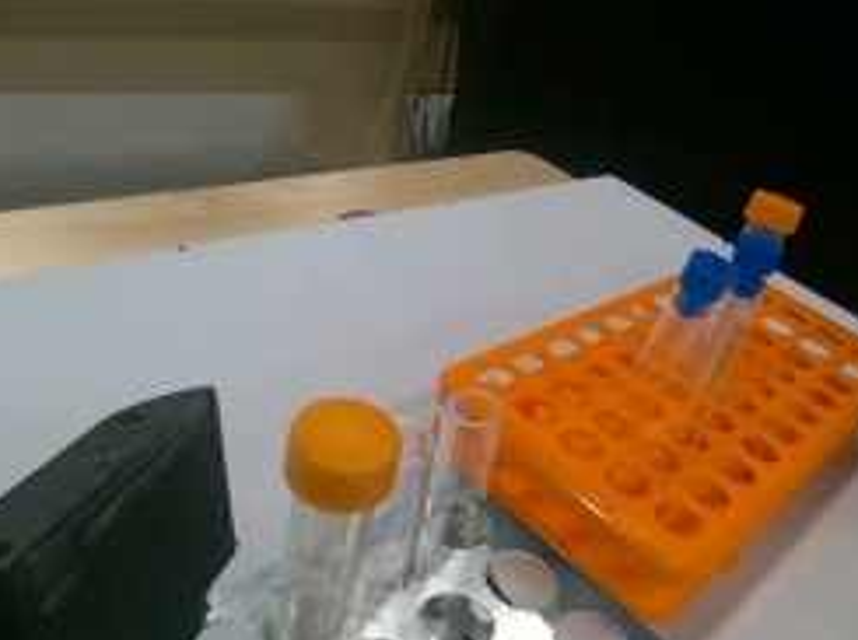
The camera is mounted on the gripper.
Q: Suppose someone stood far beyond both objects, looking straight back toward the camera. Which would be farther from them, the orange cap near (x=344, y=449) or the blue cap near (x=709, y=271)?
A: the orange cap
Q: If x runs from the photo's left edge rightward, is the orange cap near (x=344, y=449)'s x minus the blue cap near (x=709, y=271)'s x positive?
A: no
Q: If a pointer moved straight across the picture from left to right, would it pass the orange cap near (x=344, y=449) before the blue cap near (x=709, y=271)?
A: yes
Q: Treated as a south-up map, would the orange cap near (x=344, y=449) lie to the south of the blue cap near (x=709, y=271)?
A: no
